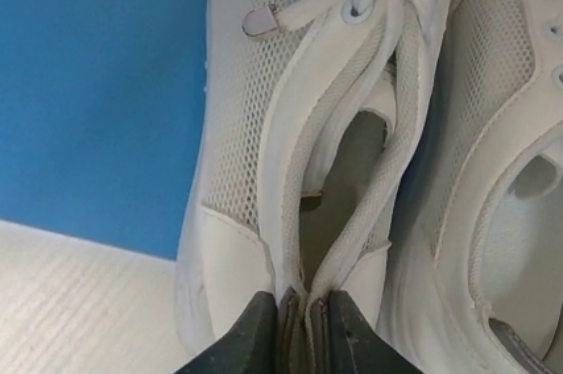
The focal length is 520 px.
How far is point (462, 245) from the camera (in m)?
0.143
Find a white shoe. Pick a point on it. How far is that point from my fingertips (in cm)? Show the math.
Where the fingertips would meet: pixel (304, 306), depth ≈ 14.9 cm
White shoe: pixel (331, 4), depth ≈ 13.3 cm
Forward = object depth - fingertip depth = 13.3 - 14.9 = -1.6 cm
Right of the fingertips ≈ 0.7 cm
Down from the fingertips ≈ -8.0 cm
Total distance = √(forward² + right² + down²) = √((-1.6)² + 0.7² + (-8.0)²) = 8.2 cm
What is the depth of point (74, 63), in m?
0.188
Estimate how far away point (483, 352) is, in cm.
13.6
